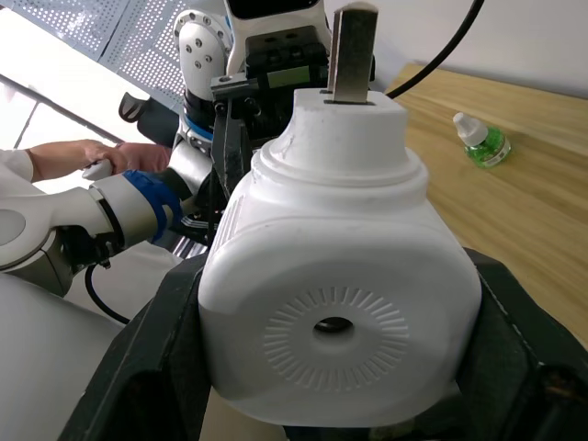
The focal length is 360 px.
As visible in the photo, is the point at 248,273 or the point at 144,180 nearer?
the point at 248,273

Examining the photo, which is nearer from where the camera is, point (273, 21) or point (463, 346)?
point (463, 346)

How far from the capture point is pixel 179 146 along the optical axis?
1.113ft

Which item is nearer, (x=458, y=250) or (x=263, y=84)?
(x=458, y=250)

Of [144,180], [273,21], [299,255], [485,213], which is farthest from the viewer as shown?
[485,213]

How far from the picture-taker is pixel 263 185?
0.232 ft

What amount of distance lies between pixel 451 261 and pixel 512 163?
45.2 cm

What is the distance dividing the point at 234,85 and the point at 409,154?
4.96 inches

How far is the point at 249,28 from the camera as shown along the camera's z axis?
16.1 centimetres

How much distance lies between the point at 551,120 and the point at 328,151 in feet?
1.570

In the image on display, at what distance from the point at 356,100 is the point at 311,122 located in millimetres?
13

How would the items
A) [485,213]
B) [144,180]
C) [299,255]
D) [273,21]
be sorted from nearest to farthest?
[299,255], [273,21], [144,180], [485,213]

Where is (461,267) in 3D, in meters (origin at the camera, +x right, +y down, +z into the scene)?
(0.031, 0.009, 0.066)

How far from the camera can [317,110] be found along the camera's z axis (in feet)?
0.209

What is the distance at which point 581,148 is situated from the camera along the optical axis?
379 mm

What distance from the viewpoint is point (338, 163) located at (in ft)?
0.213

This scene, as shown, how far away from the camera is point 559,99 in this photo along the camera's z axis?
42.6 centimetres

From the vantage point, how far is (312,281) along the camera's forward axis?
66mm

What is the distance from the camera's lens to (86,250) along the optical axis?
27.8 centimetres

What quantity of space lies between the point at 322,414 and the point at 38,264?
248 millimetres

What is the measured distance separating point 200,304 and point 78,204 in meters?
0.256

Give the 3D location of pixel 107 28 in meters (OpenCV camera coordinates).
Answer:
(-0.546, -0.557, 1.042)

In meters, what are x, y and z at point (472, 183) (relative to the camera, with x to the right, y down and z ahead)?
(0.238, -0.045, 0.471)
